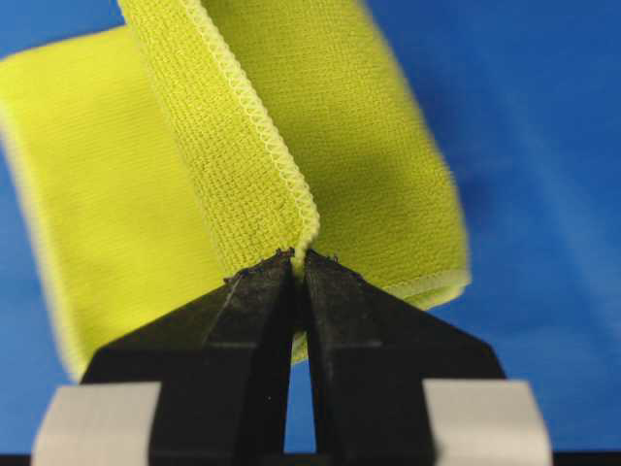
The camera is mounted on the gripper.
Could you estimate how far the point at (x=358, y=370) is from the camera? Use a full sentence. The camera is separated from the point at (x=358, y=370) by 8.0cm.
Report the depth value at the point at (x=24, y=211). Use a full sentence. Measured from the camera, the point at (x=24, y=211) is 25.1cm away.
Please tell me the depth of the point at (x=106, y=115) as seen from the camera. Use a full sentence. The point at (x=106, y=115) appears at a camera distance of 23.4cm.
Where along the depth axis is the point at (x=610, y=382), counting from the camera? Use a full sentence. Along the camera's viewing axis, the point at (x=610, y=382) is 24.5cm out.
